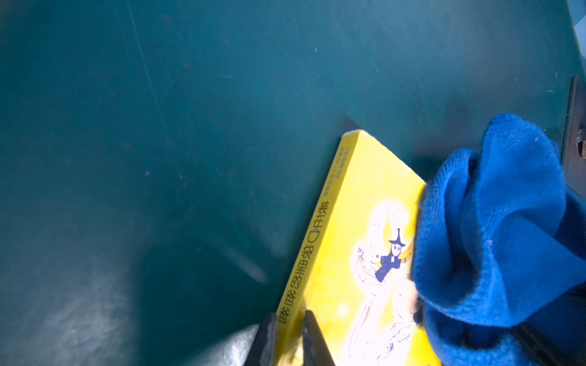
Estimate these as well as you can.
The spot at 361,25 has a depth from the camera of 11.4 centimetres.
The picture puts the spot at 230,274 at a depth of 9.0 centimetres.
The z-distance from the camera to the spot at 211,106 is 8.3 centimetres.
